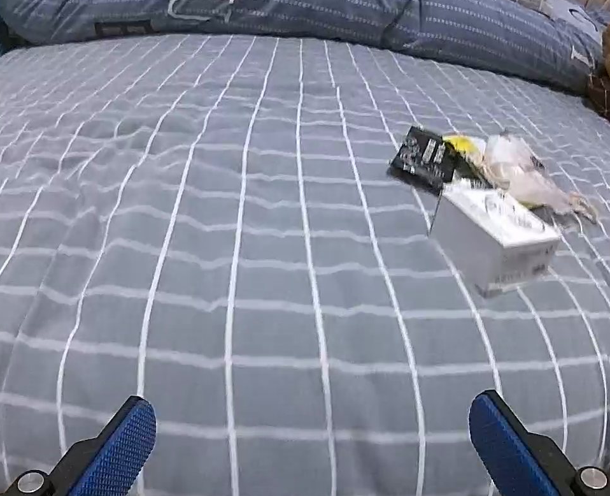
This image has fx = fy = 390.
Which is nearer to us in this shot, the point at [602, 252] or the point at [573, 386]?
The point at [573, 386]
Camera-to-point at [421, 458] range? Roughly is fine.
171 mm
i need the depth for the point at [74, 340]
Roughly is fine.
188 mm
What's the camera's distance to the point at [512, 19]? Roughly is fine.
729 mm
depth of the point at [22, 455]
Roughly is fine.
153 mm
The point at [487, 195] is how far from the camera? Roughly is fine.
276 mm
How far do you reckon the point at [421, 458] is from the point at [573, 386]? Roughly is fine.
114 mm
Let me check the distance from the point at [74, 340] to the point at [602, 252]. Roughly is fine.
450 mm
